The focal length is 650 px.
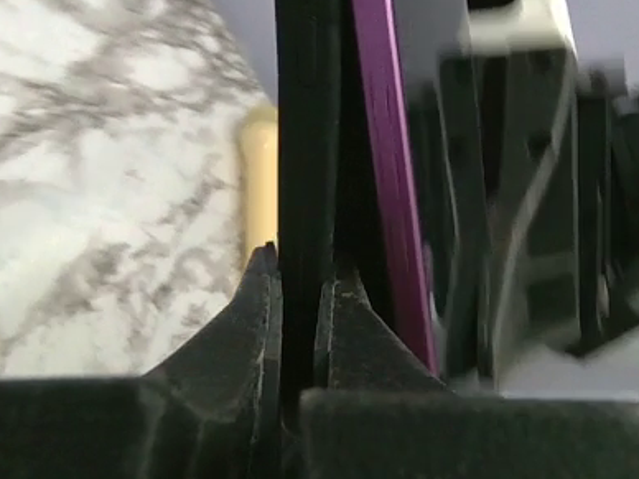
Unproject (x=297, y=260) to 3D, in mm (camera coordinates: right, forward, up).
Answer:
(-4, 114, -4)

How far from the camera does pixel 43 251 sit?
1.559ft

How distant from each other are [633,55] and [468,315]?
0.566m

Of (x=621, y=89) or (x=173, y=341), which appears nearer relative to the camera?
(x=621, y=89)

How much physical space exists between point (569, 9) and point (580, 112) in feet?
1.517

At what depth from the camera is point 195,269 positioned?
585 mm

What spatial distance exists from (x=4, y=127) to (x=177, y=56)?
22.4 centimetres

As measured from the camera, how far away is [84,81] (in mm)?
554

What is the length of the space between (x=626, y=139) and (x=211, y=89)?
48.6cm

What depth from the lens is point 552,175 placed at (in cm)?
21.7

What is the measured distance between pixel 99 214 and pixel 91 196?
16 mm

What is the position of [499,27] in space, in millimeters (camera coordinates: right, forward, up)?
(68, 235, 80)

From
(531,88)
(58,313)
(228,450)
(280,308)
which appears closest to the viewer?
(228,450)

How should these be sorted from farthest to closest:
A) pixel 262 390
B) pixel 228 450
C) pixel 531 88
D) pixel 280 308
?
1. pixel 531 88
2. pixel 280 308
3. pixel 262 390
4. pixel 228 450

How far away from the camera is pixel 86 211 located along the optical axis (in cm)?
51.5

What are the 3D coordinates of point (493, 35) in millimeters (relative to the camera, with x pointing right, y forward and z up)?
(65, 232, 76)

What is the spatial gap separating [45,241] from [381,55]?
0.422 m

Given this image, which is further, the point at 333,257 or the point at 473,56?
the point at 473,56

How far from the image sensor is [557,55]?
0.209m

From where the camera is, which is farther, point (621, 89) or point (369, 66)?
point (621, 89)

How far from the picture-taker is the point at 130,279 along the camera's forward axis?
20.76 inches

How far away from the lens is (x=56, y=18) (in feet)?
1.809

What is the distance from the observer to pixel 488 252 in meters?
0.178
